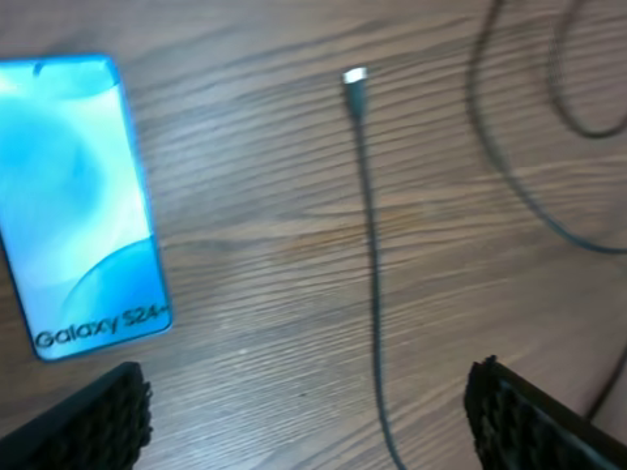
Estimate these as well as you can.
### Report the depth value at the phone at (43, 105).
About 21.4 cm from the camera.

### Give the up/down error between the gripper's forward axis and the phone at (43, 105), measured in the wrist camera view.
3.8 cm up.

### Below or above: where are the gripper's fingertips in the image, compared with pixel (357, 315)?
The gripper's fingertips appear below pixel (357, 315) in the image.

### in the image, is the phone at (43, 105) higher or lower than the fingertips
In the image, the phone at (43, 105) appears higher than the fingertips.

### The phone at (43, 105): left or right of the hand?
Should be left.

